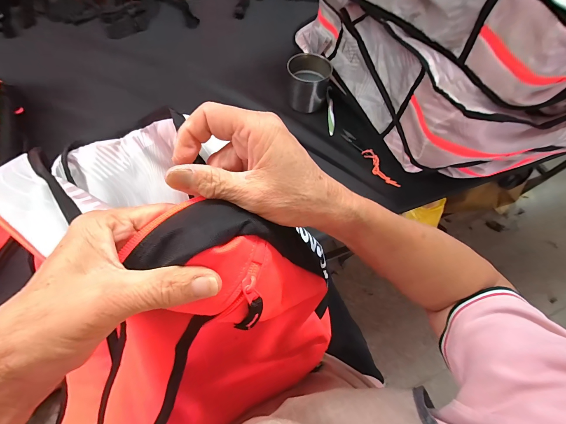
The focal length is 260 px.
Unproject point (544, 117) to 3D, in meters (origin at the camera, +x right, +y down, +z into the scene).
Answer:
(0.400, -0.144, 0.401)

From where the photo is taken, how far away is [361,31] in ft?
1.779

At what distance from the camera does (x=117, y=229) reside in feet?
0.530

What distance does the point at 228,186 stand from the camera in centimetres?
17.4

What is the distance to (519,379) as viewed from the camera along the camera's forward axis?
187 millimetres

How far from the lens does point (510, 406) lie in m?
0.177

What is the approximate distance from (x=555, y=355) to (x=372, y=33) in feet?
1.858

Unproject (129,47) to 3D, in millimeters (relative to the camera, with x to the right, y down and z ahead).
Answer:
(-469, -505, 802)

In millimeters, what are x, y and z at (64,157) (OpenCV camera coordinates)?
(-317, -79, 381)

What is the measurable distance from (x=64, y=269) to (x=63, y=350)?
0.131ft

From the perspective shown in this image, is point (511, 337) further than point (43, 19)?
No

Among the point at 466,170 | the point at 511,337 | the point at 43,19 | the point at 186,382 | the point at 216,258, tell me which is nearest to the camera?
the point at 216,258

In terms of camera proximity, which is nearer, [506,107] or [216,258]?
[216,258]

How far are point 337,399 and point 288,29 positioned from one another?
0.918 metres

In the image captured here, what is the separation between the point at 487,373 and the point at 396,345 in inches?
41.15

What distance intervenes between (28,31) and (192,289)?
42.35 inches

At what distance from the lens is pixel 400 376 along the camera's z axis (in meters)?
1.076

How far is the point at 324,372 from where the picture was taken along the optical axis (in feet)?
1.422

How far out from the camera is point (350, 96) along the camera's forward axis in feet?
2.033

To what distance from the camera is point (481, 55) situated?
1.178 ft

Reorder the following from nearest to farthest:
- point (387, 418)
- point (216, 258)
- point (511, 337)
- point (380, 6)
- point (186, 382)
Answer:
point (216, 258) → point (511, 337) → point (387, 418) → point (186, 382) → point (380, 6)

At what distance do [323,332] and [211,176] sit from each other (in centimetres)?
34.3

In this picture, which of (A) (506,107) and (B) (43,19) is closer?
(A) (506,107)
